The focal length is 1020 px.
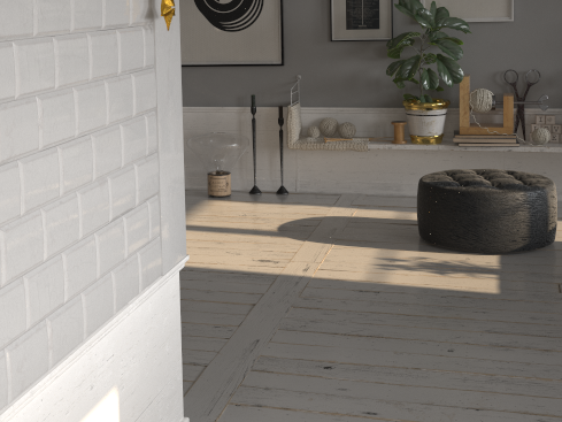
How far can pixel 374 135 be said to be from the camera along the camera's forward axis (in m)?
7.03

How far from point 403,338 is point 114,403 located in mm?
1818

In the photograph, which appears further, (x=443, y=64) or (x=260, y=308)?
(x=443, y=64)

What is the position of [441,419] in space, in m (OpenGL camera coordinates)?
(0.51, -0.67, -3.48)

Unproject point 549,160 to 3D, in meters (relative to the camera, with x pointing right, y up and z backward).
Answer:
(1.73, 0.34, -6.83)

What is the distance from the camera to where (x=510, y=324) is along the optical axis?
4413 mm

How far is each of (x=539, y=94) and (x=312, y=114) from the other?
58.4 inches

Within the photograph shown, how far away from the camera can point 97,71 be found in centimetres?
238

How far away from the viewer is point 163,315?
303 cm

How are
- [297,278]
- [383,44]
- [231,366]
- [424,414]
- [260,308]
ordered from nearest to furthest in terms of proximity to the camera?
[424,414] → [231,366] → [260,308] → [297,278] → [383,44]

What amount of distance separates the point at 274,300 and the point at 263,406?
120 centimetres

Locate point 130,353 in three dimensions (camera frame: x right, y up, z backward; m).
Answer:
(-0.41, -0.38, -2.76)

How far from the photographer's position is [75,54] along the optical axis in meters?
2.25

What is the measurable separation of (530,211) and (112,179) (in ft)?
11.2

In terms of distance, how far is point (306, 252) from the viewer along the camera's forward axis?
556 centimetres

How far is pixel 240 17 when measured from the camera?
7.02m

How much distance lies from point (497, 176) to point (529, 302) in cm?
124

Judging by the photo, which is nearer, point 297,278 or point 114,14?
point 114,14

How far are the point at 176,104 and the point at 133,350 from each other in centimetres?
73

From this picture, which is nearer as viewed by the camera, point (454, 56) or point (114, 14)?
point (114, 14)

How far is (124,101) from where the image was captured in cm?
257

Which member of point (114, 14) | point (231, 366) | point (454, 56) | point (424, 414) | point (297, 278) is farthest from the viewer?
point (454, 56)

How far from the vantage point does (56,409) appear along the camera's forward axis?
231 centimetres
